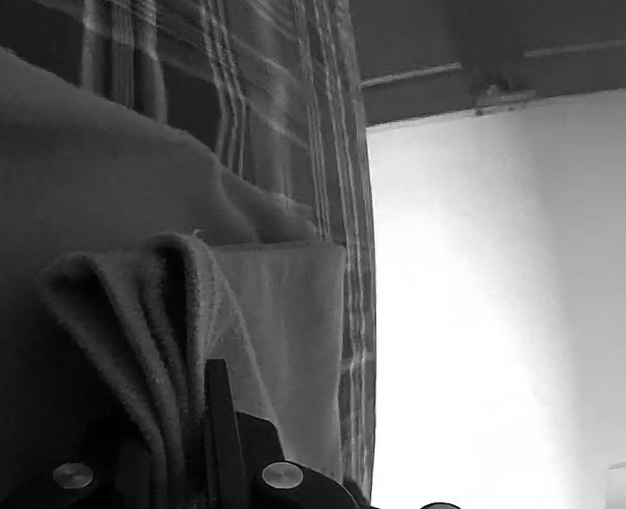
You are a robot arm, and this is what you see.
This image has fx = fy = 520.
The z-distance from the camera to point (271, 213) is twenty-three centimetres.
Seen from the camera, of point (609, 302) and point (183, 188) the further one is point (609, 302).
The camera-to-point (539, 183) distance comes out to one hundred forty-six centimetres.
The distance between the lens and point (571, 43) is one hundred thirty centimetres.
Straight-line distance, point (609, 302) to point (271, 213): one hundred forty-eight centimetres.
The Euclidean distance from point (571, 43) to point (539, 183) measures forty-three centimetres.
